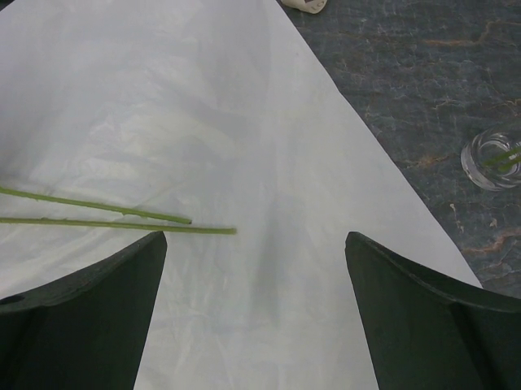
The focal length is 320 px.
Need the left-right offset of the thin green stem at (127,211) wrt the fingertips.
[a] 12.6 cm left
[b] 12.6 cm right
[a] 12.6 cm left
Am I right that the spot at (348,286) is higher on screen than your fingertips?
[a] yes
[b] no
[b] no
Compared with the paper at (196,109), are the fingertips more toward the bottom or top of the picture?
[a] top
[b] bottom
[b] bottom
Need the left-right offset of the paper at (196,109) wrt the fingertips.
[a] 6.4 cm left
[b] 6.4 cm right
[a] 6.4 cm left
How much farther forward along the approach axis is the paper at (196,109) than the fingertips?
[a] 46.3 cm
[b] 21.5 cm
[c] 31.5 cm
[b] 21.5 cm
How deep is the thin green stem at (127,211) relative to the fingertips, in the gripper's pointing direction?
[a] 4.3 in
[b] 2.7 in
[a] 4.3 in
